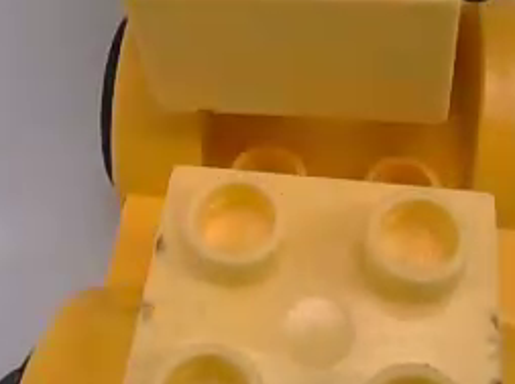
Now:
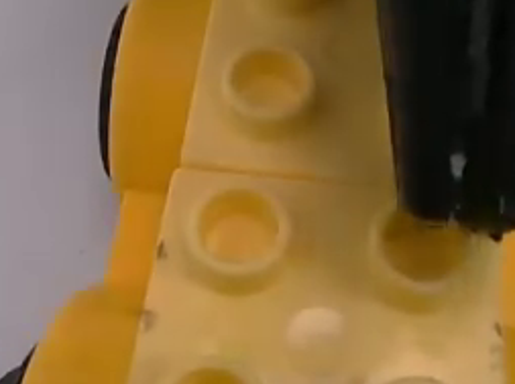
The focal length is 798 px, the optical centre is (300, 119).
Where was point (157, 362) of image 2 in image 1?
moved
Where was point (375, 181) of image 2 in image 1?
moved
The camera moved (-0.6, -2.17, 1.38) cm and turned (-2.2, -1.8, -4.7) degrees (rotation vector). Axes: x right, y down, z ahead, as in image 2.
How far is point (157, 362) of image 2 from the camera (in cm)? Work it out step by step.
Match in image 1: it moved, so can't triangulate
Depth by eye ~ 6.5 cm
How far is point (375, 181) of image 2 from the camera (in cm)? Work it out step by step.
Match in image 1: it moved, so can't triangulate
Depth by eye ~ 7.5 cm
